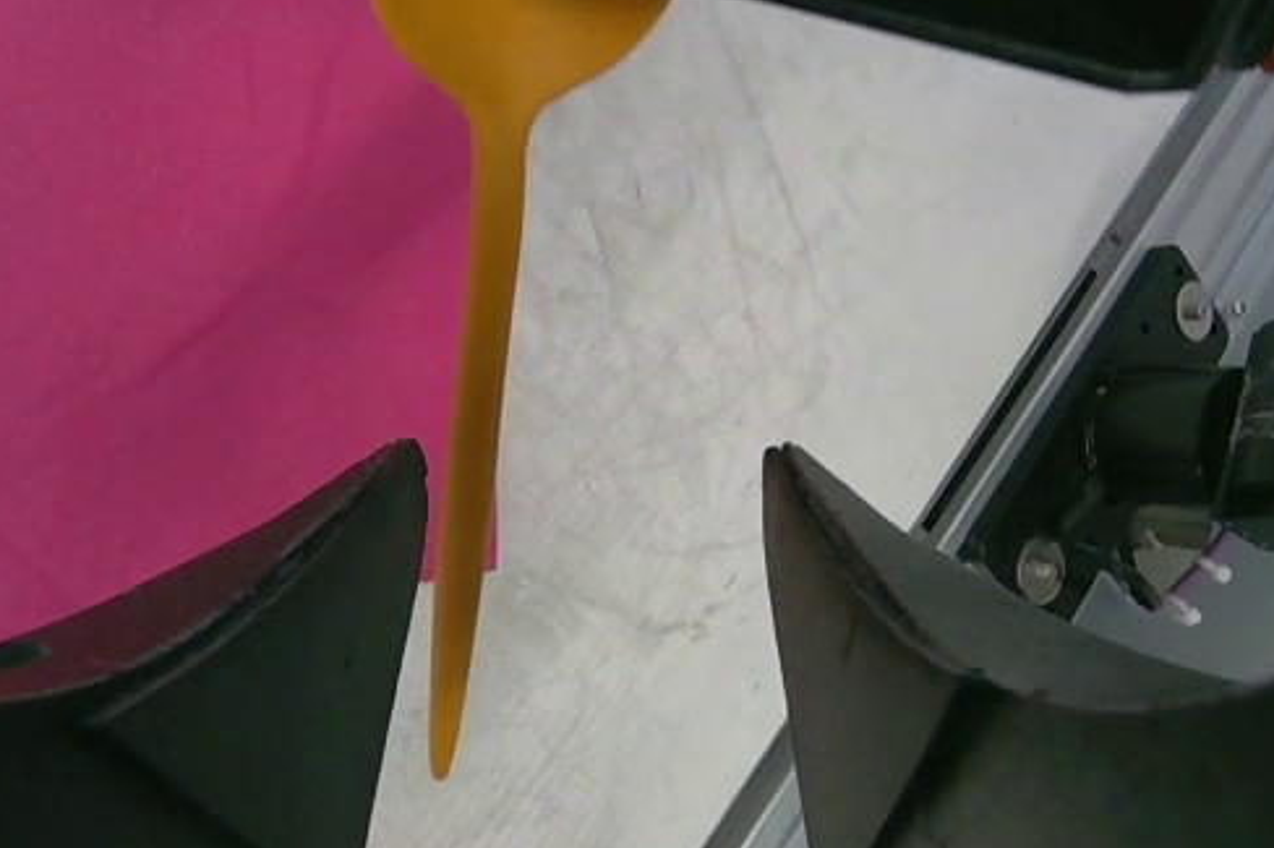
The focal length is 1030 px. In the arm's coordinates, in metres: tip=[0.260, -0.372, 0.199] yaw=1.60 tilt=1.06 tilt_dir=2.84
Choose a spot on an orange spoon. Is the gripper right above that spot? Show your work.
Orange spoon: pixel (507, 40)
Spot straight below the gripper: (318, 444)
Error right in the picture ≈ -0.020 m, ignoring height (the point only appears right of the landing spot because of the viewpoint)
Error up in the picture ≈ 0.055 m
Picture right, in the arm's axes = (cos(yaw), sin(yaw)) = (cos(1.60), sin(1.60)) = (-0.029, 1.000)
Picture up, in the arm's axes = (-sin(yaw), cos(yaw)) = (-1.000, -0.029)
Move = error right × picture right + error up × picture up = -0.020 × (-0.029, 1.000) + 0.055 × (-1.000, -0.029) = (-0.054, -0.022) m
Goal = tip + move = (0.260, -0.372) + (-0.054, -0.022) = (0.206, -0.394) m
Length of the move = √((-0.054)² + (-0.022)²) = 0.058 m
Lined up (within 0.02 m)? 0.058 ≥ 0.02, so no
